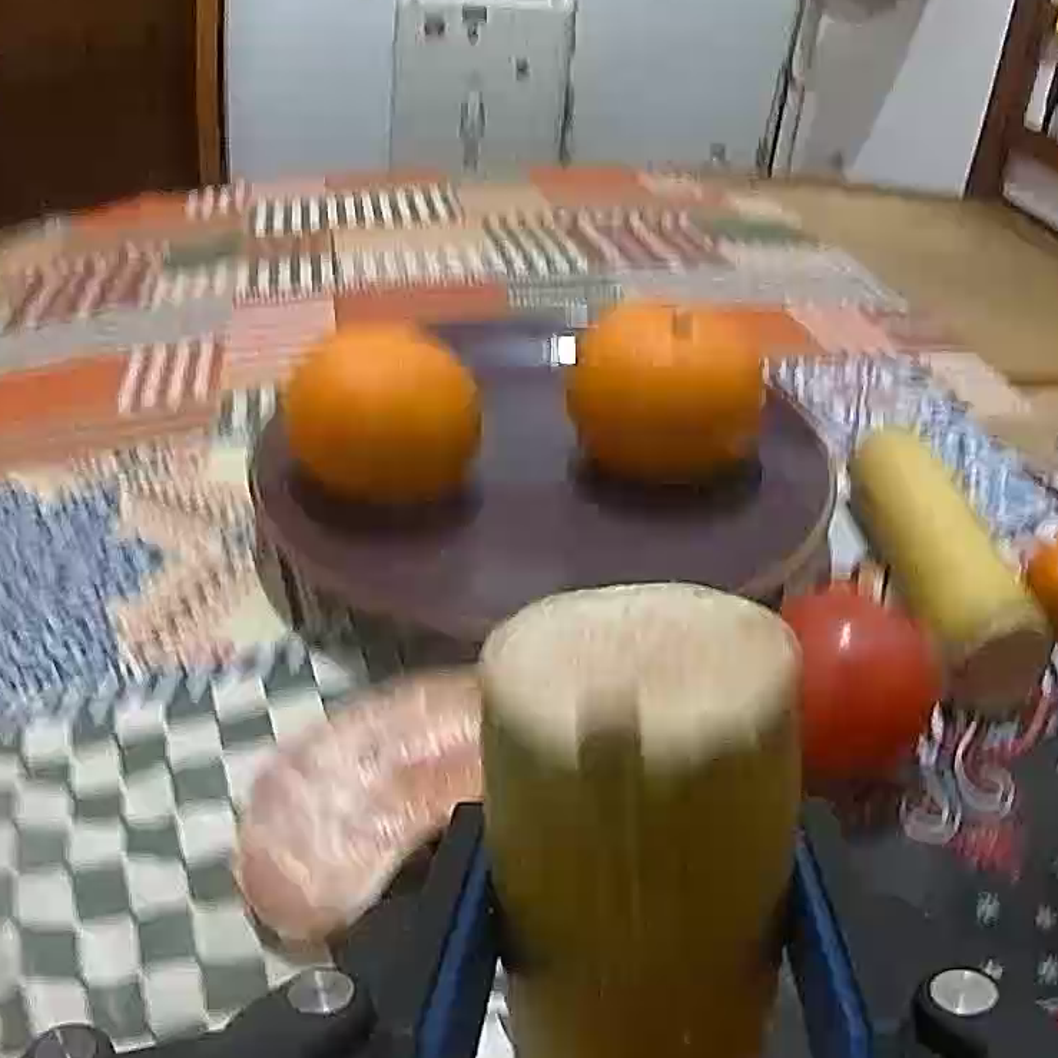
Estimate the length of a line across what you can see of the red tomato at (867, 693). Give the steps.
Real span ~ 4.6 cm
Edge pixels: (854, 590), (879, 775)
Apparent span = sqrt((879 - 854)**2 + (775 - 590)**2) = 187 px
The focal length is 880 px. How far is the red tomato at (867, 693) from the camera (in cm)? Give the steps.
Distance from the camera = focal length * real span / apparent span = 880 * 4.6 / 187 = 21.6 cm
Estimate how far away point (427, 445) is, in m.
0.260
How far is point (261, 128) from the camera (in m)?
1.717
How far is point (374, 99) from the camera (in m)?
1.776
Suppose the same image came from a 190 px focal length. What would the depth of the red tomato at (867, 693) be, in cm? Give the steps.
Distance from the camera = focal length * real span / apparent span = 190 * 4.6 / 187 = 4.7 cm
